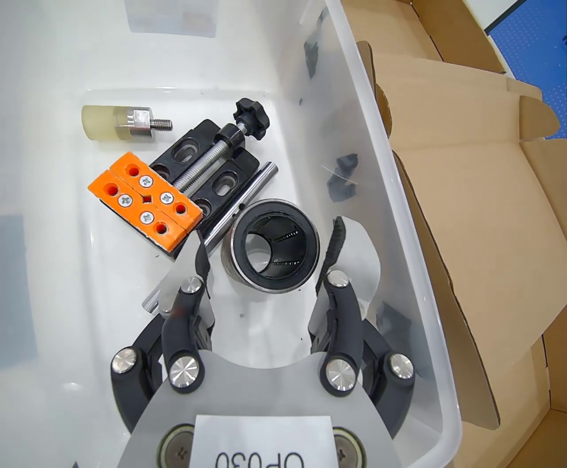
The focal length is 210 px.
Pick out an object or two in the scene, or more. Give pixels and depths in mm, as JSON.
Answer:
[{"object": "steel rod", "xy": [247, 195], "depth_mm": 173}, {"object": "bearing", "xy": [270, 247], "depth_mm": 177}, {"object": "orange-jawed vise", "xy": [146, 200], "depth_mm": 135}]

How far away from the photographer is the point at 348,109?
5.14 inches

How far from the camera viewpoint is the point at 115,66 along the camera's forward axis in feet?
0.590

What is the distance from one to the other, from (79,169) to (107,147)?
0.025m

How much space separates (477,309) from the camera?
161 mm

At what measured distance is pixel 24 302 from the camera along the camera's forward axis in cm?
13.8

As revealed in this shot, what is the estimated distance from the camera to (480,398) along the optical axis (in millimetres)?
100

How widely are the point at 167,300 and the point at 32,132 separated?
0.188 m

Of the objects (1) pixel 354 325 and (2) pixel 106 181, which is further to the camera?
(2) pixel 106 181

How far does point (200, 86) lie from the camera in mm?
197

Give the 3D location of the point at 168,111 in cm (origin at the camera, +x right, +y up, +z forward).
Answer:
(-8.7, 10.6, 18.5)

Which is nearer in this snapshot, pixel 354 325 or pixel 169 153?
pixel 354 325

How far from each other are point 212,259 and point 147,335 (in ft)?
0.297

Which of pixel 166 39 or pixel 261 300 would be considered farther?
pixel 166 39

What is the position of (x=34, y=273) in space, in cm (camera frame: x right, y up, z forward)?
(-15.9, -2.7, 14.2)

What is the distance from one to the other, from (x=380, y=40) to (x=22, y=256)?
0.460 metres

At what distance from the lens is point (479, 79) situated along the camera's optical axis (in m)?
0.223

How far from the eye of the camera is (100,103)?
0.171m
